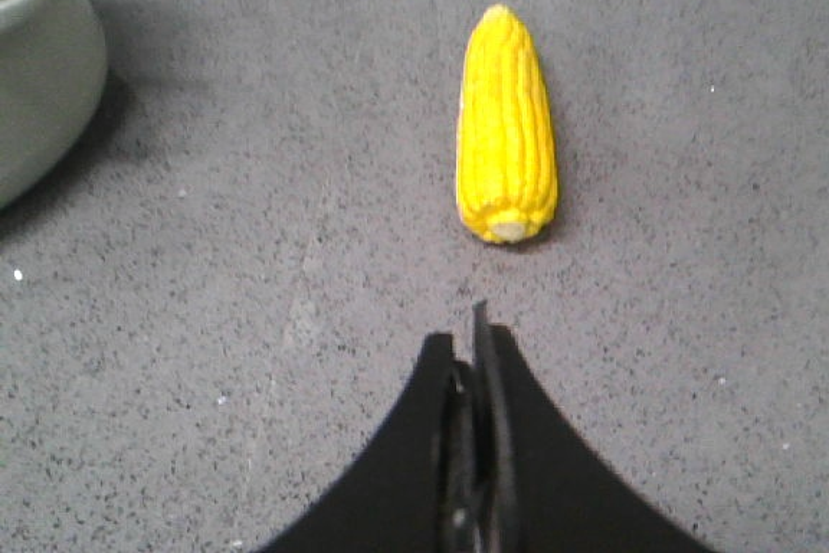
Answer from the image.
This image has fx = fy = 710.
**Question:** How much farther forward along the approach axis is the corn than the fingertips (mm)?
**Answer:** 229

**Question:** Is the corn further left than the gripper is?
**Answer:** no

